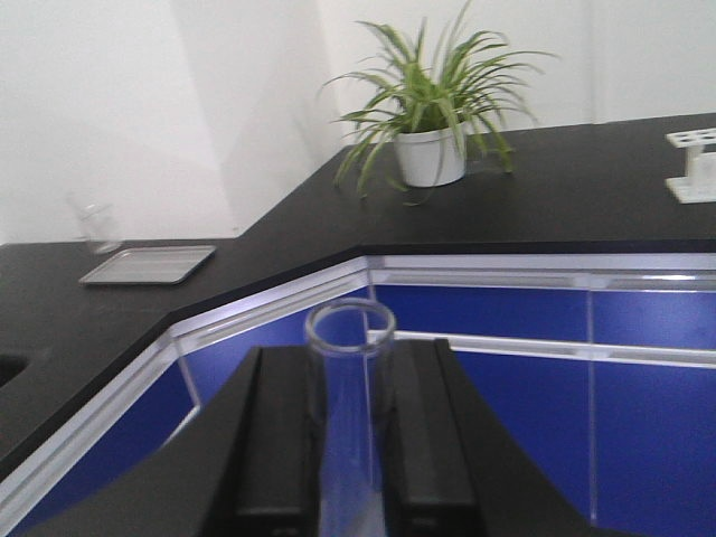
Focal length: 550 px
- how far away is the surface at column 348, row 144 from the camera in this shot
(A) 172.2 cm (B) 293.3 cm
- A
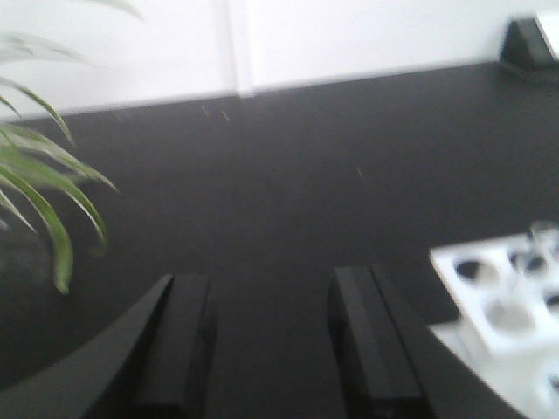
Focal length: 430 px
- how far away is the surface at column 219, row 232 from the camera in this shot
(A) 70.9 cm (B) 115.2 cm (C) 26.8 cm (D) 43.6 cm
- D
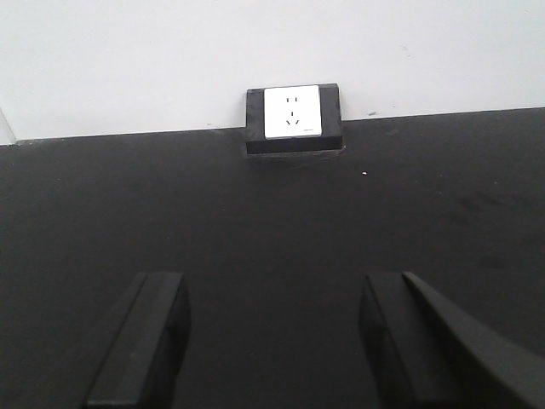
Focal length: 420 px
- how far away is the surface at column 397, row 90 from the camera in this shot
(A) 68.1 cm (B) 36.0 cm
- A
